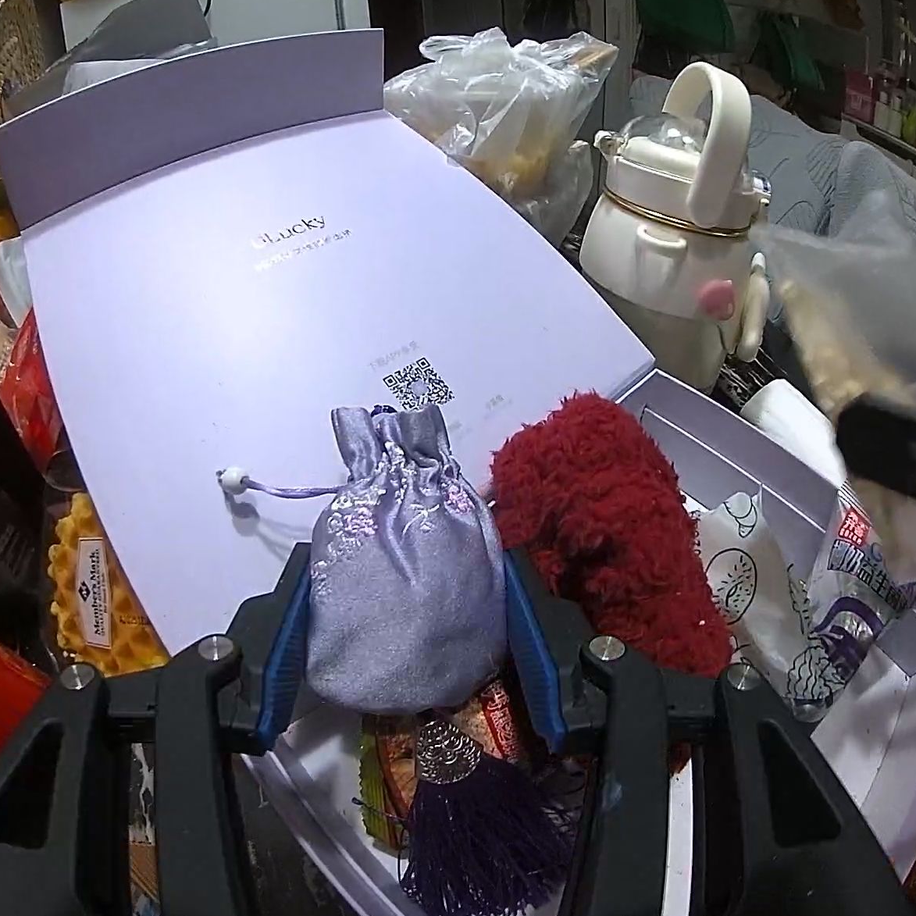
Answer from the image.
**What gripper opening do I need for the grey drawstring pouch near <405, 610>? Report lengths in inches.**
1.7 inches.

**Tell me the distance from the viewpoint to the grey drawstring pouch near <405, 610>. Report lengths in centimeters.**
9.5 centimeters.

